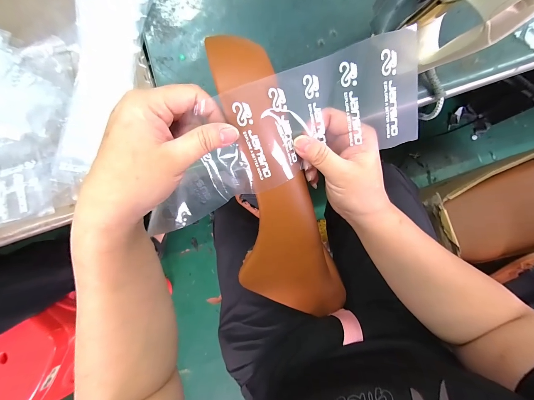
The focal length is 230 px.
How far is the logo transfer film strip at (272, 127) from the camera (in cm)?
20.4
